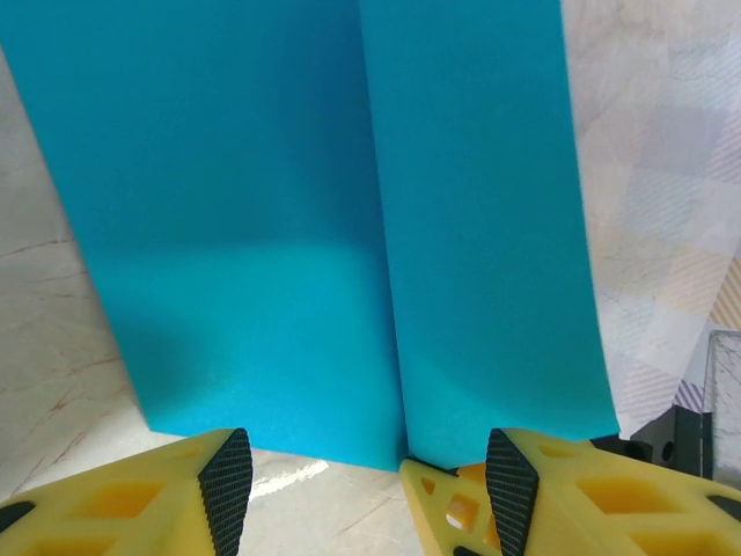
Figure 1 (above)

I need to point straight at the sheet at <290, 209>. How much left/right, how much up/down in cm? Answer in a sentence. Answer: Depth aside, aligning with the sheet at <290, 209> needs a move of 1.8 cm left and 4.0 cm up.
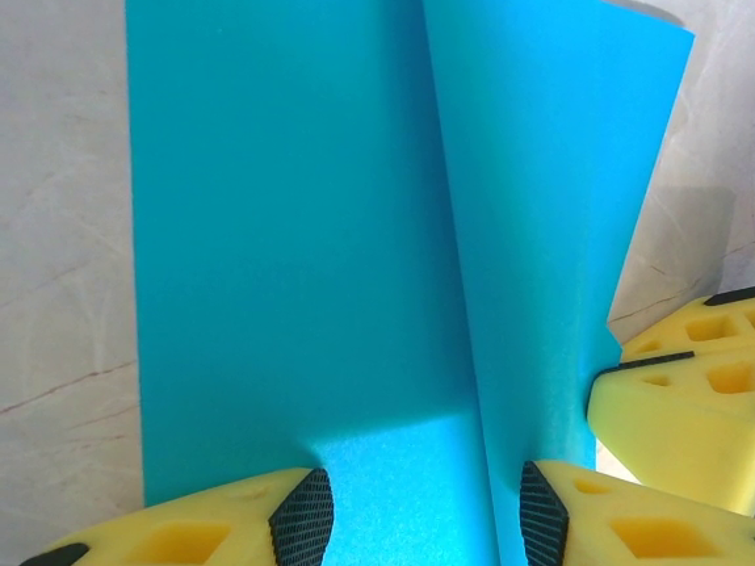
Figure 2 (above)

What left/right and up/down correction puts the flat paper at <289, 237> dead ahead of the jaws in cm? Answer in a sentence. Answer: The planar move that aligns the end effector with the flat paper at <289, 237> is 1.8 cm left and 4.7 cm up.
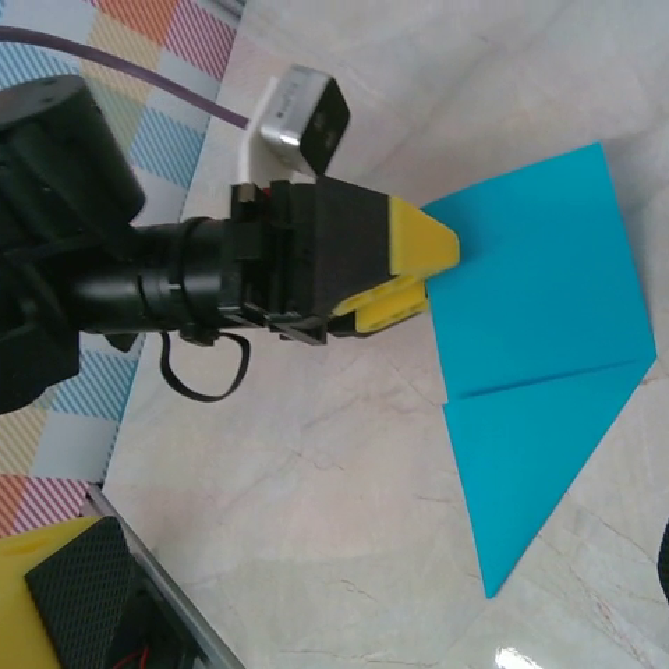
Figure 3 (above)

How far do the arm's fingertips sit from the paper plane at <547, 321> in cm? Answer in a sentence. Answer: Measured from the fingertips, the paper plane at <547, 321> is 17.2 cm away.
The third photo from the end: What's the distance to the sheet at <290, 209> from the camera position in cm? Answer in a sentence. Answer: The sheet at <290, 209> lies at roughly 10.7 cm from the camera.
